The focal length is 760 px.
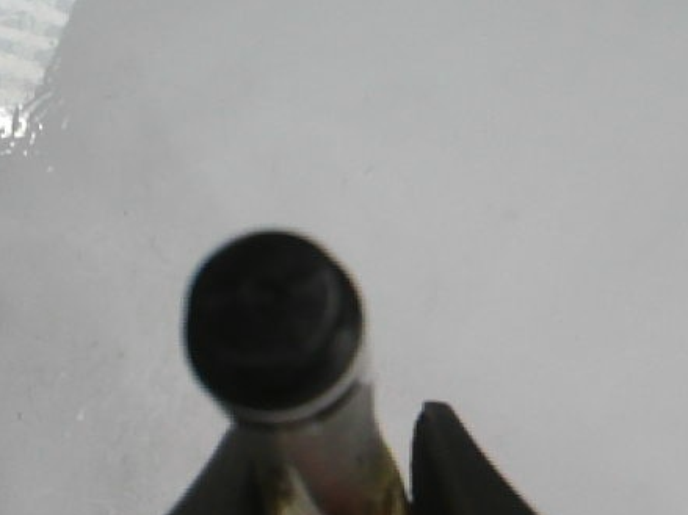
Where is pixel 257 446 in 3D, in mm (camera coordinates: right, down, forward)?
(-9, 20, 83)

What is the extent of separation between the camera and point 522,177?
326 mm

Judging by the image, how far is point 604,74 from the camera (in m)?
0.351

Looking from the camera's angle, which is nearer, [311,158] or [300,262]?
[300,262]

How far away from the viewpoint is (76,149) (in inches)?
16.22

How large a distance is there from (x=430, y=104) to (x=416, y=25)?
0.064 metres

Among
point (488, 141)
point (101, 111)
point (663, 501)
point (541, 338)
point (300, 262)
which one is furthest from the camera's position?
point (101, 111)

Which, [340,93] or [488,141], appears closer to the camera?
[488,141]

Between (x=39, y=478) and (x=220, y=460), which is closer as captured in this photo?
(x=220, y=460)

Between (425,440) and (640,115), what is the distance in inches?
10.61

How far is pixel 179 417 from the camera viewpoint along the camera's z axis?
0.946ft

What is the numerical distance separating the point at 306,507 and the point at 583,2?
0.351 meters

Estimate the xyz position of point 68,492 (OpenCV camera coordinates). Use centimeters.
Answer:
(-9.9, 8.4, 27.7)

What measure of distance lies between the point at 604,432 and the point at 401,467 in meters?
0.067

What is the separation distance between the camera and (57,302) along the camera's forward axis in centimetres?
34.1

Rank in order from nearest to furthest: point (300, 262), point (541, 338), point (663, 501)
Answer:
point (300, 262), point (663, 501), point (541, 338)

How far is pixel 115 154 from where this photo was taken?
0.401 meters

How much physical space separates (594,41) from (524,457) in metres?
0.212

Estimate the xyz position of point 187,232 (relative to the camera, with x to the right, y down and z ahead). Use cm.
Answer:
(-7.2, -1.2, 35.2)

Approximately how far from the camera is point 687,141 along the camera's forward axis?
31.7cm

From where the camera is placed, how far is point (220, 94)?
16.27 inches

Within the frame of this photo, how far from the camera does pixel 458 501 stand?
0.087 meters

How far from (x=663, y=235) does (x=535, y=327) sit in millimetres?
63
